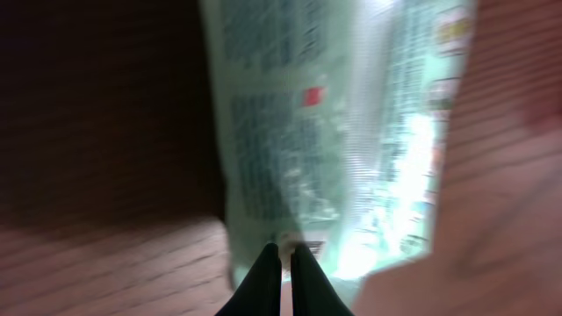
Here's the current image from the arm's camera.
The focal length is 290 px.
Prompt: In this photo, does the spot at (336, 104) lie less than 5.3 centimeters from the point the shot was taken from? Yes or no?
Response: No

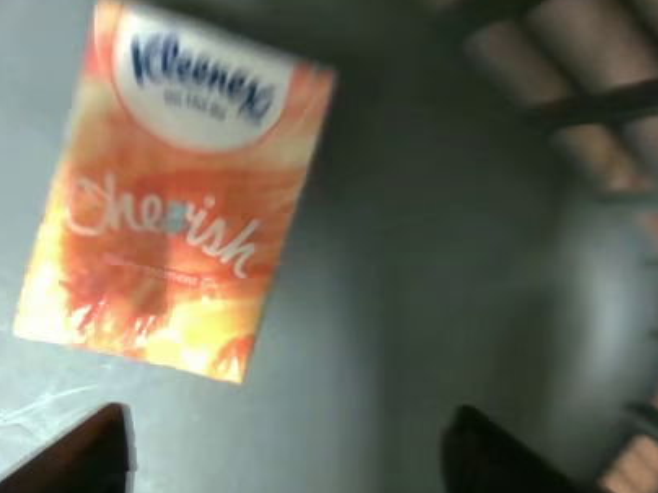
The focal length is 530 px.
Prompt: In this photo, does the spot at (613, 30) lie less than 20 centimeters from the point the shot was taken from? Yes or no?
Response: Yes

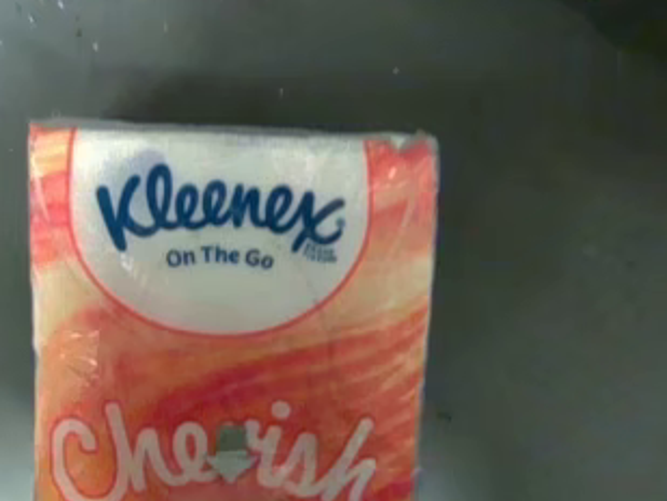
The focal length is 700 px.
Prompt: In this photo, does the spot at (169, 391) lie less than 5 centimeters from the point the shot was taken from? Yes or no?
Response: No

